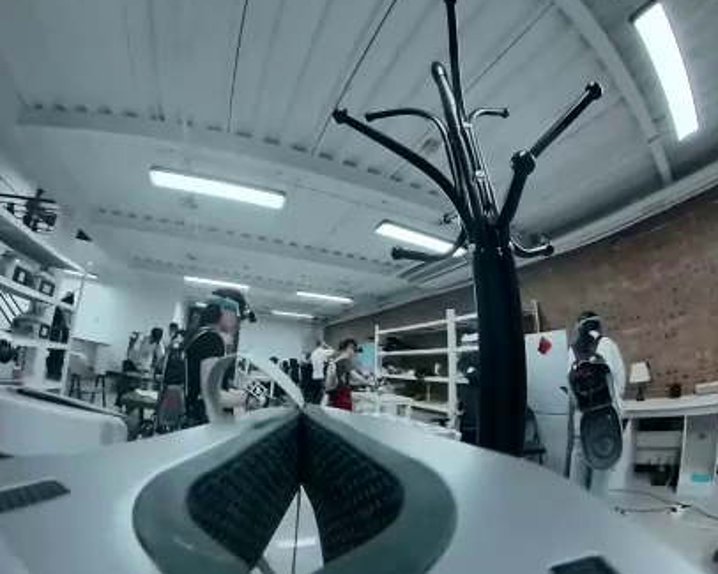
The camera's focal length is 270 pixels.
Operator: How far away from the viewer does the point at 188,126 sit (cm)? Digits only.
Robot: 163
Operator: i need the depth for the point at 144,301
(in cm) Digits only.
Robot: 409
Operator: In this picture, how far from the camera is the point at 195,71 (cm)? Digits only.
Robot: 122
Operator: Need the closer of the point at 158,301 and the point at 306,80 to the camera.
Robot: point at 306,80
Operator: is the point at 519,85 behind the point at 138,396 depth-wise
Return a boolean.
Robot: false
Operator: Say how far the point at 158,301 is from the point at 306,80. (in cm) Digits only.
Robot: 484
